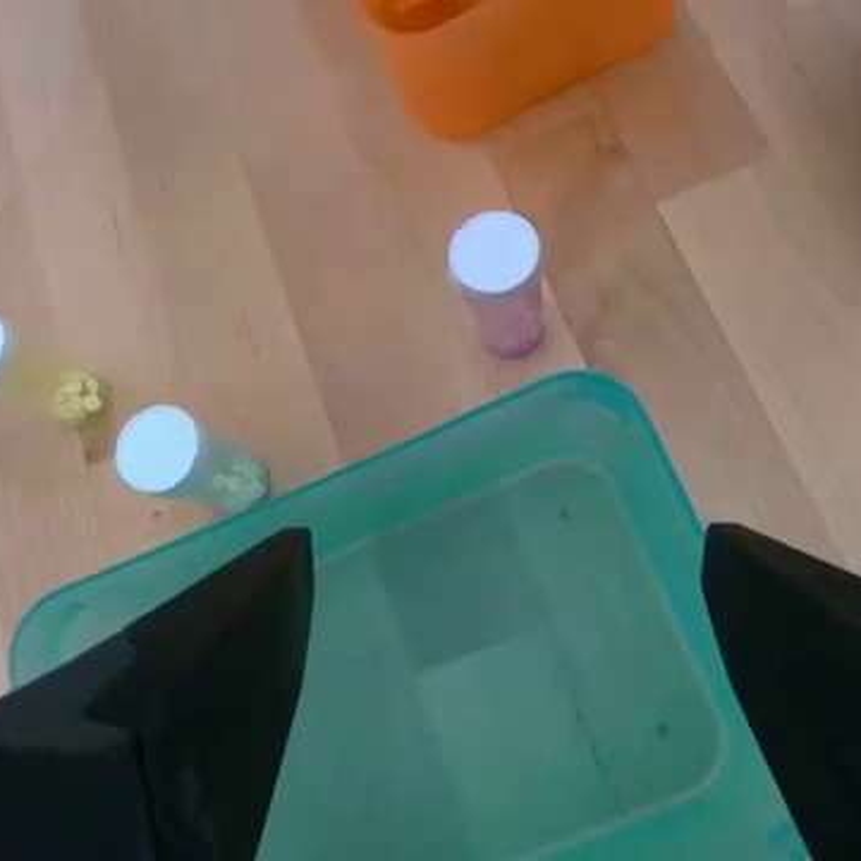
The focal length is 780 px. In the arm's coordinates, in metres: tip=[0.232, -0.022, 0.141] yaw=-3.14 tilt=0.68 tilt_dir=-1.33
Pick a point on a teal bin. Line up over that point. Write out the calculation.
Teal bin: pixel (467, 646)
Spot straight below the gripper: (562, 623)
Offset right in the image ≈ -0.031 m
Offset up in the image ≈ -0.008 m
Image right, in the arm's axes = (cos(yaw), sin(yaw)) = (cos(-3.14), sin(-3.14)) = (-1.000, -0.002)
Image up, in the arm's axes = (-sin(yaw), cos(yaw)) = (0.002, -1.000)
Move = offset right × image right + offset up × image up = -0.031 × (-1.000, -0.002) + (-0.008) × (0.002, -1.000) = (0.031, 0.008) m
New position = tip + move = (0.232, -0.022) + (0.031, 0.008) = (0.263, -0.014) m
Length of the move = √(0.031² + 0.008²) = 0.032 m
Lined up before the move (within 0.02 m)? 0.032 ≥ 0.02, so no
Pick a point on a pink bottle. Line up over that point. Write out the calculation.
Pink bottle: pixel (493, 273)
Spot straight below the gripper: (562, 623)
Offset right in the image ≈ -0.013 m
Offset up in the image ≈ 0.094 m
Image right, in the arm's axes = (cos(yaw), sin(yaw)) = (cos(-3.14), sin(-3.14)) = (-1.000, -0.002)
Image up, in the arm's axes = (-sin(yaw), cos(yaw)) = (0.002, -1.000)
Move = offset right × image right + offset up × image up = -0.013 × (-1.000, -0.002) + 0.094 × (0.002, -1.000) = (0.013, -0.094) m
New position = tip + move = (0.232, -0.022) + (0.013, -0.094) = (0.245, -0.116) m
Length of the move = √(0.013² + (-0.094)²) = 0.095 m
Lined up before the move (within 0.02 m)? 0.095 ≥ 0.02, so no
